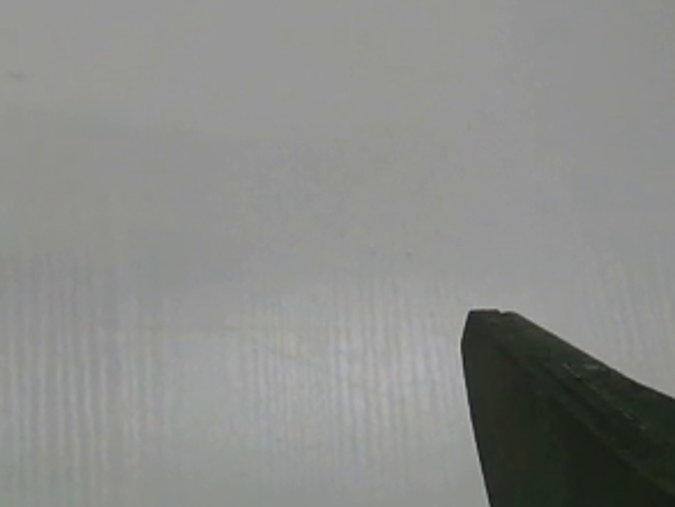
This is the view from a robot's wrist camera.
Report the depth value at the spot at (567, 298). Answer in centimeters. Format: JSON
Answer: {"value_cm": 36.3}
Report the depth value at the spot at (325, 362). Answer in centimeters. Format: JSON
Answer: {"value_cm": 31.6}
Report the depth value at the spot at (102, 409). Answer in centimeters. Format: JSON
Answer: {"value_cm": 28.2}
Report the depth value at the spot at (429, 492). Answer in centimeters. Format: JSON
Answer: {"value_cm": 31.8}
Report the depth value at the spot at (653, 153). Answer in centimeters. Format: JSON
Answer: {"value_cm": 40.2}
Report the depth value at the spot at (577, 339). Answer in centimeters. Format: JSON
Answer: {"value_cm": 36.0}
